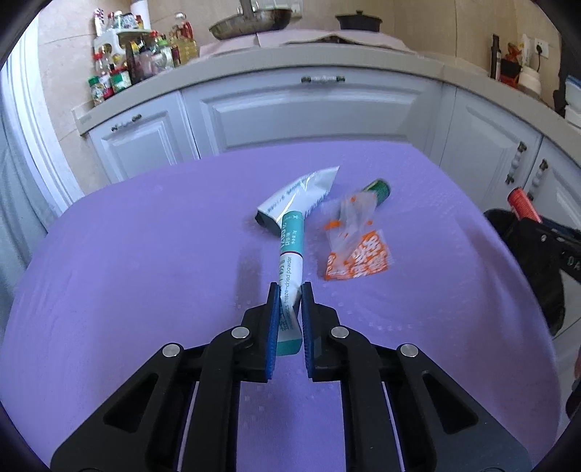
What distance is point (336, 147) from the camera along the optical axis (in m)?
0.33

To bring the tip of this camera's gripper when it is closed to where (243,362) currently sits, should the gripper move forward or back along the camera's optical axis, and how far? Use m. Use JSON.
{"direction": "back", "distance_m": 0.065}

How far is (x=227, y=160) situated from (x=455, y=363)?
366 mm

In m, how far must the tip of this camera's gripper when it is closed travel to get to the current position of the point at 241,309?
0.05

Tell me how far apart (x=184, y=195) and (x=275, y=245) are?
6.20 inches

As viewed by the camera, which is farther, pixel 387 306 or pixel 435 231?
pixel 435 231

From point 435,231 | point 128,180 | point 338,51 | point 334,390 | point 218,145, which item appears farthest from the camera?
point 218,145

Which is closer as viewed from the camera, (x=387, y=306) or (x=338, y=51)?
(x=387, y=306)

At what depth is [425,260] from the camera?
17.0 centimetres

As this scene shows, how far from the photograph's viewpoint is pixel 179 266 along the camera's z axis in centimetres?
18.7

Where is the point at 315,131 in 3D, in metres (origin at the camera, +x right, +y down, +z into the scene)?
(0.068, -0.306, 0.610)

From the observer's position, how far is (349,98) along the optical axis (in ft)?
1.76

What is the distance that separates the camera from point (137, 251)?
0.20 metres

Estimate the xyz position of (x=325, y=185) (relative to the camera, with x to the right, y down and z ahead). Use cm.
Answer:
(3.4, -5.1, 22.3)

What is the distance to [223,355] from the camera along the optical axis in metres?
0.06

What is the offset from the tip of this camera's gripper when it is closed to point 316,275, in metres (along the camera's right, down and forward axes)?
(0.020, -0.003, 0.041)

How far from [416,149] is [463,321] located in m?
0.30

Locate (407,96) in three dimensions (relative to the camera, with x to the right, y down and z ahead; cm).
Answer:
(35.3, -42.4, 52.3)

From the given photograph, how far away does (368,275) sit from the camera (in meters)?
0.17

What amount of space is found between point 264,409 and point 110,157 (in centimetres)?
82.9

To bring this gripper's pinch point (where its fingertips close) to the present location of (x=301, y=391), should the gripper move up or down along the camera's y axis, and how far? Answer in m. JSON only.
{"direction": "down", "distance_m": 0.060}

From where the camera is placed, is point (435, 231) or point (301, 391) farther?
point (435, 231)

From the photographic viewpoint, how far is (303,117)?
1.885 feet

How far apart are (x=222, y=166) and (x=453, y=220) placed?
1.025 ft

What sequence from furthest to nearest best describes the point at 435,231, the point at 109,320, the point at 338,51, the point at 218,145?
1. the point at 218,145
2. the point at 338,51
3. the point at 435,231
4. the point at 109,320

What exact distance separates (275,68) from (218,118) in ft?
0.70

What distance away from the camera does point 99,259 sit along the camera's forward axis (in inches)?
7.85
